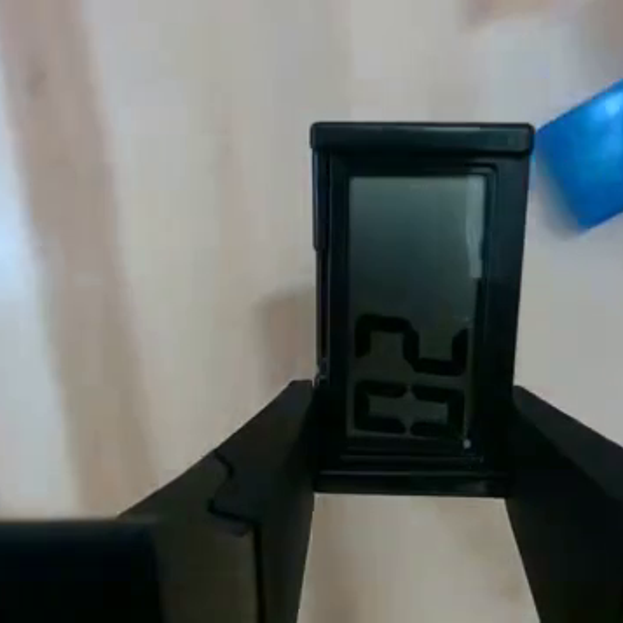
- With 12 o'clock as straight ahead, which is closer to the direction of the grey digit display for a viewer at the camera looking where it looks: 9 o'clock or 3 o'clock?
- 3 o'clock
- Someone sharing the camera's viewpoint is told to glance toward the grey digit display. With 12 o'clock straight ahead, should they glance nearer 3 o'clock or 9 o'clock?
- 3 o'clock
